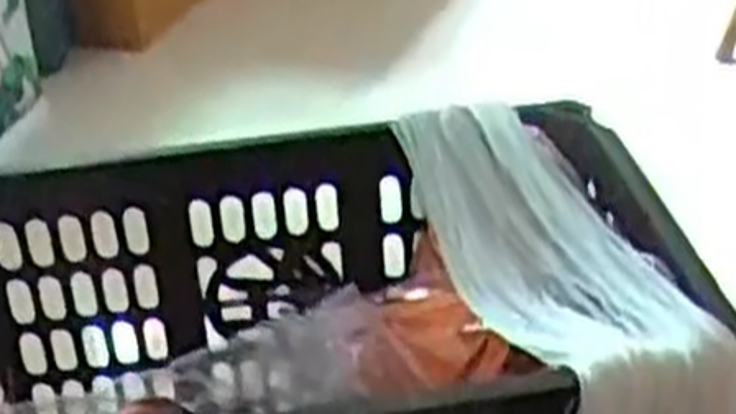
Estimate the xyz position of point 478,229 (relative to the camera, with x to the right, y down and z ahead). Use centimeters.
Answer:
(6.9, 1.4, 80.4)

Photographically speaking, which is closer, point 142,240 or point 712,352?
point 712,352

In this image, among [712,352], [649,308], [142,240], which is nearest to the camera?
[712,352]

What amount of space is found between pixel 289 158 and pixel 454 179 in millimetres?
108

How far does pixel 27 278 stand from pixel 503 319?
347 mm

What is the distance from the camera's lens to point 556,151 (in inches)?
31.25

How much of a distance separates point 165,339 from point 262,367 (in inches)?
3.01

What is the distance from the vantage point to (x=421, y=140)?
854mm

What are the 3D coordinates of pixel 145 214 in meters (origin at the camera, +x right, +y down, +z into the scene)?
(-0.148, 0.005, 0.849)

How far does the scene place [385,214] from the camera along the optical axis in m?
0.881

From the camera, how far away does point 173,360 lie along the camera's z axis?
910mm

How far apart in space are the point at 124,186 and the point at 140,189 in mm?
11

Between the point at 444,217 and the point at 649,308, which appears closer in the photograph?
the point at 649,308

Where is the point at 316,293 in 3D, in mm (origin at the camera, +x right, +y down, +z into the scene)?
(-36, 60, 892)

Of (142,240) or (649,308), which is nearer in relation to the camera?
(649,308)

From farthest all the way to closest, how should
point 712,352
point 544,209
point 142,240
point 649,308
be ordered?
point 142,240 → point 544,209 → point 649,308 → point 712,352

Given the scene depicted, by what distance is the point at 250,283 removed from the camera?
0.888 metres

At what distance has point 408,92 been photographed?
7.925 feet

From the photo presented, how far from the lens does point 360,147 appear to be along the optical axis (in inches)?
33.67

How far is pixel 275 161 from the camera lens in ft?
2.760

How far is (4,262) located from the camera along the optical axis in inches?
33.88

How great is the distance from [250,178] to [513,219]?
177mm
